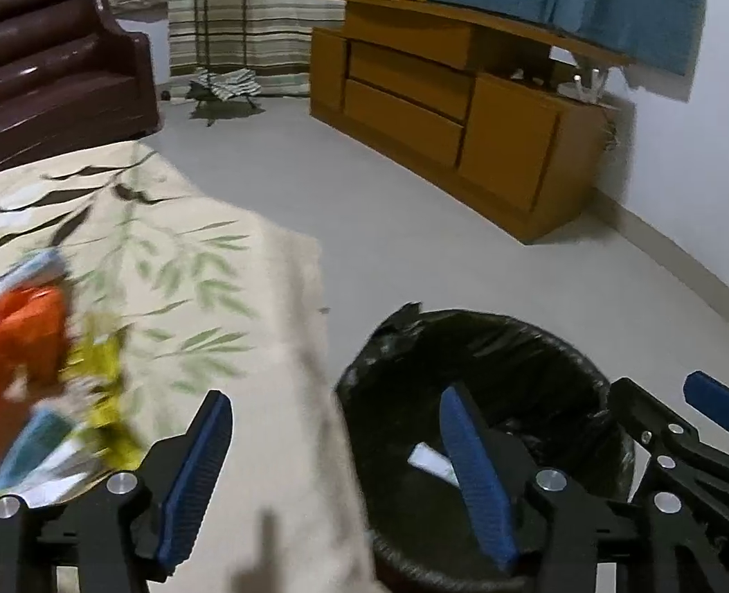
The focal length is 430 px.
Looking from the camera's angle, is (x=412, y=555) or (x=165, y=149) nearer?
(x=412, y=555)

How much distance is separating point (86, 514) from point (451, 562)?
0.265 m

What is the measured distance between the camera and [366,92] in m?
1.665

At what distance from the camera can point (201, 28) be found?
6.119 ft

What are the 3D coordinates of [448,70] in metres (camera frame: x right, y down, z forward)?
(0.298, -0.771, 1.295)

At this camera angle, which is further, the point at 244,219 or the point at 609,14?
the point at 609,14

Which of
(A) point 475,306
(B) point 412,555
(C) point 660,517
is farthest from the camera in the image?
(A) point 475,306

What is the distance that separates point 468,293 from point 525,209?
0.389m

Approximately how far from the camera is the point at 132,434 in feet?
0.500

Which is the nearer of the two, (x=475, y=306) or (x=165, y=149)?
(x=475, y=306)

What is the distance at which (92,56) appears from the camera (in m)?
1.648

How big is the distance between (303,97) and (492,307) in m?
1.839

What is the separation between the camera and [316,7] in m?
1.933

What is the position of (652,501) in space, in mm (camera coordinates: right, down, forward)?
(61, 42, 66)

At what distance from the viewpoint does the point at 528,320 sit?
3.616ft

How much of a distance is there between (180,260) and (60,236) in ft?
0.370

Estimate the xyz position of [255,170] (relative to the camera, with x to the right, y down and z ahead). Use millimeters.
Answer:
(-425, -497, 1592)

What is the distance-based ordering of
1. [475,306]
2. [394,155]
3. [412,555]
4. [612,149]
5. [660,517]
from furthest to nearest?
[394,155] → [612,149] → [475,306] → [412,555] → [660,517]

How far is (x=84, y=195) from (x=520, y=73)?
4.610 ft

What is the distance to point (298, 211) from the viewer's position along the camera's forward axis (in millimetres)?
1396

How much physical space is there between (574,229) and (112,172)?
1.559 meters

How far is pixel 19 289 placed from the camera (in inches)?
6.39

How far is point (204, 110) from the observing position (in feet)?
6.972
